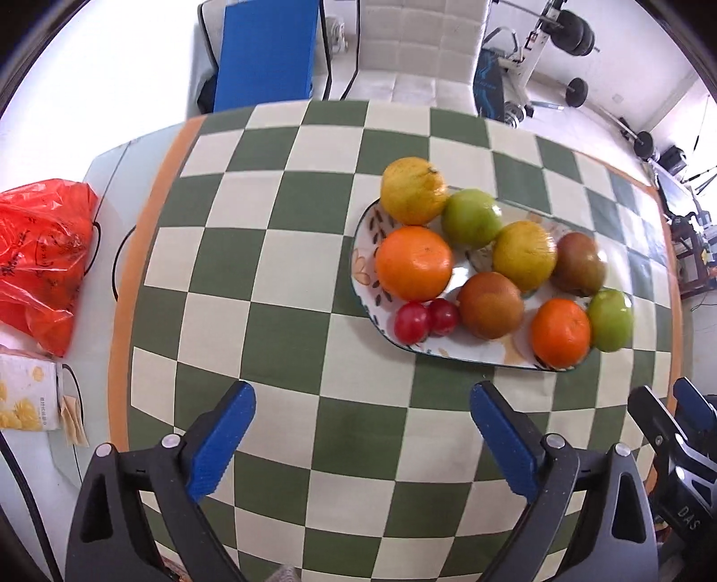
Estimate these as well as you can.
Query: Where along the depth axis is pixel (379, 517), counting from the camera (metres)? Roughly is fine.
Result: 0.21 metres.
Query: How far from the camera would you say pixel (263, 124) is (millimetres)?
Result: 287 millimetres.
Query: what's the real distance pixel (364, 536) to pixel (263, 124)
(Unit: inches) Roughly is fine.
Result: 20 inches.
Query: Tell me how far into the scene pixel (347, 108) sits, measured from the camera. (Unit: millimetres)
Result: 288 millimetres.
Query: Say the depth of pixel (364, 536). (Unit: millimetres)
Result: 206 millimetres.
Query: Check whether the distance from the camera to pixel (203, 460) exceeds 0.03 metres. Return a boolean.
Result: True
